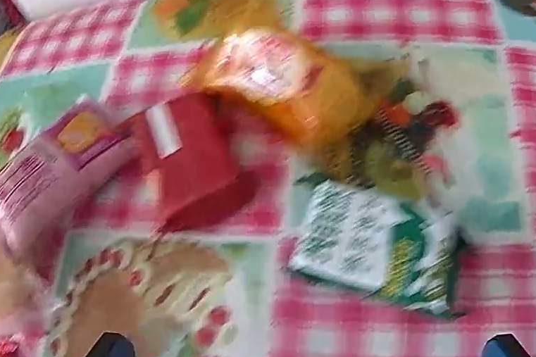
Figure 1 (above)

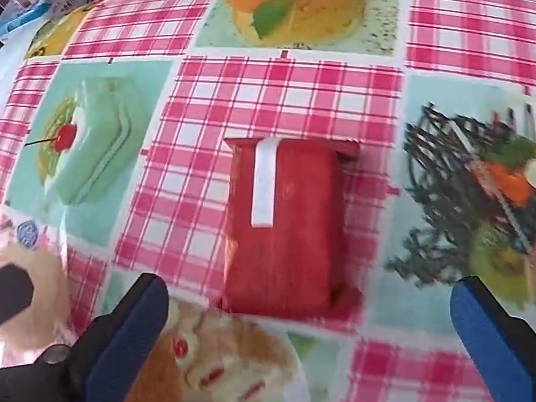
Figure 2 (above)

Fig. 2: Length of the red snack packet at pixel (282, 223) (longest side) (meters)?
I'd put the red snack packet at pixel (282, 223) at 0.067 meters.
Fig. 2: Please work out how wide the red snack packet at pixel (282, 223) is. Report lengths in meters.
Probably around 0.044 meters.
